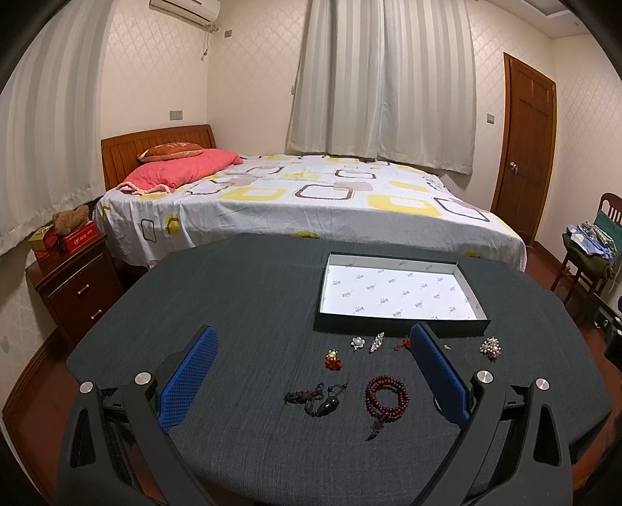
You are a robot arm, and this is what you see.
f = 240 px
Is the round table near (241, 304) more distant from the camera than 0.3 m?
yep
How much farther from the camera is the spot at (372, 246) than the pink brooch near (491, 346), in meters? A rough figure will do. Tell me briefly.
Estimated 0.39 m.
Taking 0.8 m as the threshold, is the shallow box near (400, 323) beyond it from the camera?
nope
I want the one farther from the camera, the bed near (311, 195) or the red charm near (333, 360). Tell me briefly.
The bed, I'd say.
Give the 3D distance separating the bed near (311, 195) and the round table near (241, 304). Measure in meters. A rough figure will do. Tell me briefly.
Best guess: 0.56 m.
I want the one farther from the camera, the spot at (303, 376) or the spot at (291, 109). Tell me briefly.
The spot at (291, 109), by depth.
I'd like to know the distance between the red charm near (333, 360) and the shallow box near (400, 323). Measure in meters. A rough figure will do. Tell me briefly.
Looks like 0.13 m.
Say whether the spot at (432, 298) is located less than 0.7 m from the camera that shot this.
yep
